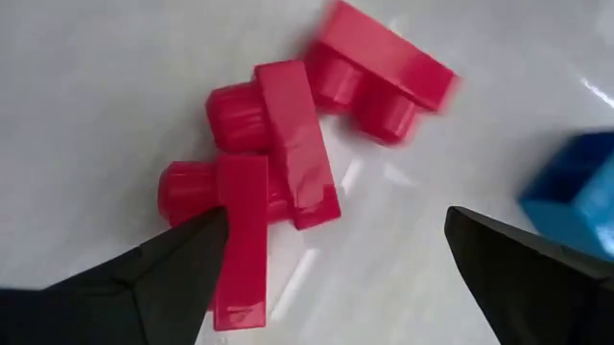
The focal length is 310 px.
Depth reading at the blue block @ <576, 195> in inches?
That's 5.8in.
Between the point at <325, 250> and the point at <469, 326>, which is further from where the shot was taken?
It would be the point at <469, 326>.
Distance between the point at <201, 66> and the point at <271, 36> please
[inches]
Just about 1.2in.
